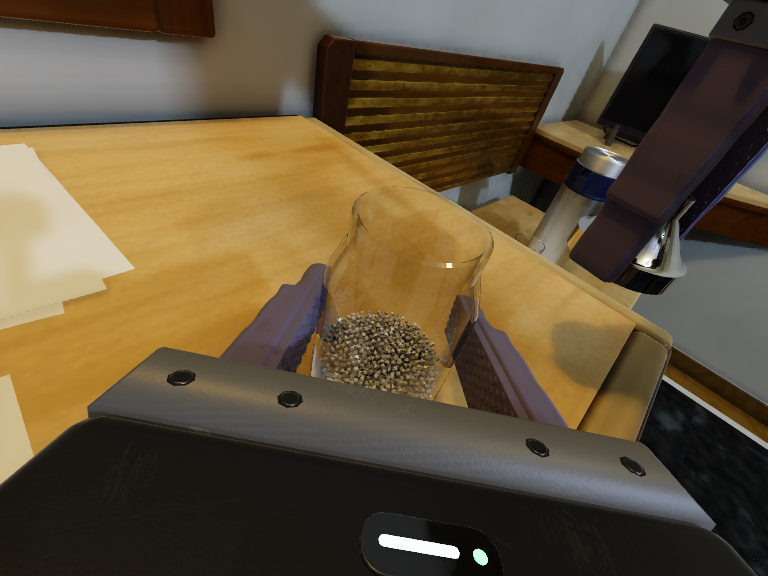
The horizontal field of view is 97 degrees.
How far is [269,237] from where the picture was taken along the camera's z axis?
10.89 inches

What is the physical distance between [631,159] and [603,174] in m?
0.687

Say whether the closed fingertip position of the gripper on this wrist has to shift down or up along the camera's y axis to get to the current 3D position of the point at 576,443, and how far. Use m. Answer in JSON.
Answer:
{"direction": "down", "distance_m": 0.027}

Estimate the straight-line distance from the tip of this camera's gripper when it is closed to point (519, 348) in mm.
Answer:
115

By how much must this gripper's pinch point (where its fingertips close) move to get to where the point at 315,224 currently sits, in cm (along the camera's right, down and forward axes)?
(-6.4, -6.3, 11.9)

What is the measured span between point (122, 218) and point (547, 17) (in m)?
1.028

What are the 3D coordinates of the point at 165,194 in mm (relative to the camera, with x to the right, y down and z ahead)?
(-186, -79, 291)

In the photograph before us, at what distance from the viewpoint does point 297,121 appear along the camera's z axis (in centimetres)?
49.1

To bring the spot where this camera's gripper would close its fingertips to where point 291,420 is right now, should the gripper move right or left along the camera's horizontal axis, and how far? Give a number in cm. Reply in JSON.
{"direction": "left", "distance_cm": 2.0}

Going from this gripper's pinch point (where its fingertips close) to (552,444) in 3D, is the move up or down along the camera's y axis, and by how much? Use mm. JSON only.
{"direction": "down", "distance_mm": 26}

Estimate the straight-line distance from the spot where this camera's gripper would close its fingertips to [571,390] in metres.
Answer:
0.139

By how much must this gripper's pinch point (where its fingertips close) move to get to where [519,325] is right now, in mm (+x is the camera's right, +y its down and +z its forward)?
(100, 22, 75)

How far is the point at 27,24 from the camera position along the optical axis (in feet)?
0.974

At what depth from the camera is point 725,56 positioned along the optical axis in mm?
117

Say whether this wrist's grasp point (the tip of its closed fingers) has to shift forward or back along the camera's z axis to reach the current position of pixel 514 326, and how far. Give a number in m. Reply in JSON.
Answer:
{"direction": "forward", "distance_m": 0.073}

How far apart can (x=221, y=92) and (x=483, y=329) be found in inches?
18.27

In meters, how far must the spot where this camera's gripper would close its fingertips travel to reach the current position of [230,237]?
0.154

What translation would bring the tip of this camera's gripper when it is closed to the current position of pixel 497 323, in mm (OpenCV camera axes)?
(82, 20, 72)

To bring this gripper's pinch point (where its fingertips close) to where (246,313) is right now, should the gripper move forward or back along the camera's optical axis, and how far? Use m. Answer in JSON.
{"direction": "forward", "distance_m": 0.029}

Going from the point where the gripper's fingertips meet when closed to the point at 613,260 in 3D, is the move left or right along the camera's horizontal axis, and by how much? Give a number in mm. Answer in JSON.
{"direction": "right", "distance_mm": 106}
